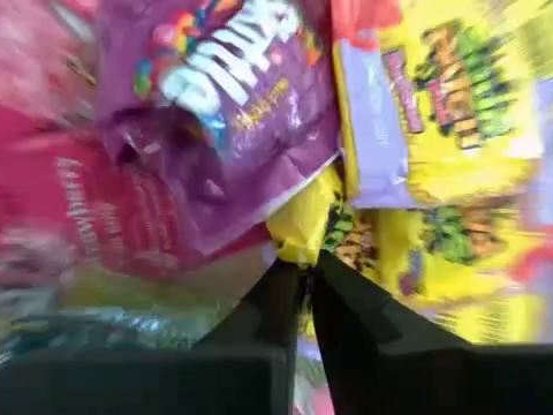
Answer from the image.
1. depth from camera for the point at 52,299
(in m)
Around 0.09 m
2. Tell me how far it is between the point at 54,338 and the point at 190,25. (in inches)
Around 3 in
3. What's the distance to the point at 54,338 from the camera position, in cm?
Around 9 cm
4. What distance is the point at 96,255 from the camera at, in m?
Around 0.10 m
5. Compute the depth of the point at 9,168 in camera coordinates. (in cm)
Around 9 cm
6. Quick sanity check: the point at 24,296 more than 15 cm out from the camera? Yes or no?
No
